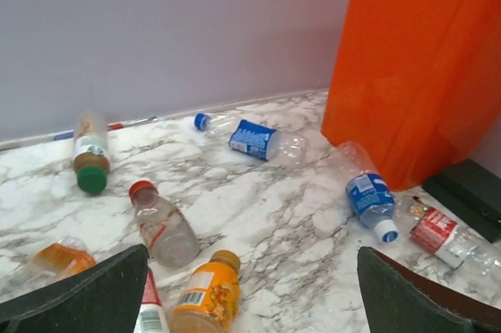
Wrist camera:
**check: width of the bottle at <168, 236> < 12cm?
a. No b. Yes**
b

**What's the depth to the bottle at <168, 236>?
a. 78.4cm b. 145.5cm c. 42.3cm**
c

